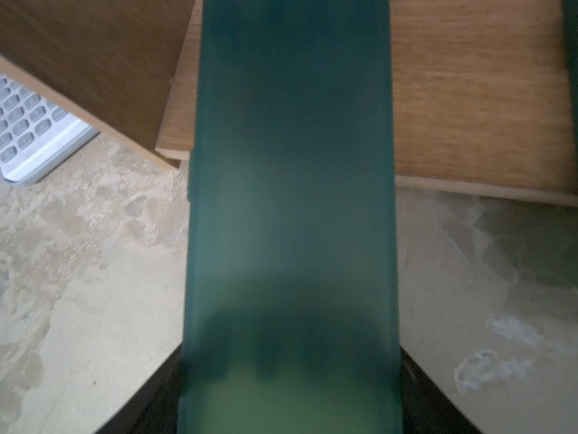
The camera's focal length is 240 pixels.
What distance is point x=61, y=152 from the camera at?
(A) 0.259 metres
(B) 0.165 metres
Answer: B
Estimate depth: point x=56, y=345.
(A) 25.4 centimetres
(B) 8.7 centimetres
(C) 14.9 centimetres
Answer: C
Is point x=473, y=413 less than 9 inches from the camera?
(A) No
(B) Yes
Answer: B
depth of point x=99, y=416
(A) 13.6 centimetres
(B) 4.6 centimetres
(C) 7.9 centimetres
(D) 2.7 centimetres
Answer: A
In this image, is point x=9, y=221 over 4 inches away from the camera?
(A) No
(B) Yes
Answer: B
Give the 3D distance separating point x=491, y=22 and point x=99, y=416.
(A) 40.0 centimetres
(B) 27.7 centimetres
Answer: B
